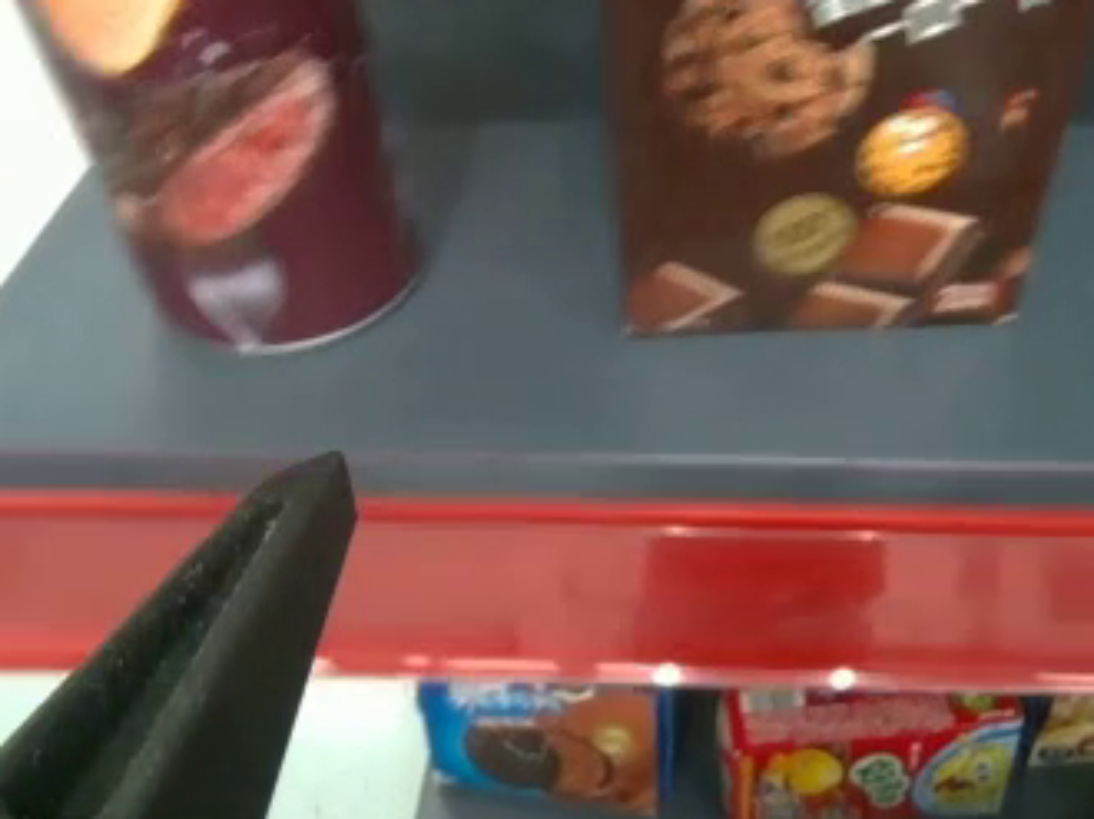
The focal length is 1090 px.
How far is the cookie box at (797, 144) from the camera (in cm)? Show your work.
Real span ≈ 8.6 cm
Opposite edges: (614, 144), (1062, 144)
Span in pixels = 1062 - 614 = 448 px
Distance from the camera = focal length × real span / span in pixels = 1090 × 8.6 / 448 = 20.9 cm
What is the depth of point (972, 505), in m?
0.215
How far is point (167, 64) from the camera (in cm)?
18.7
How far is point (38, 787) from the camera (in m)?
0.082
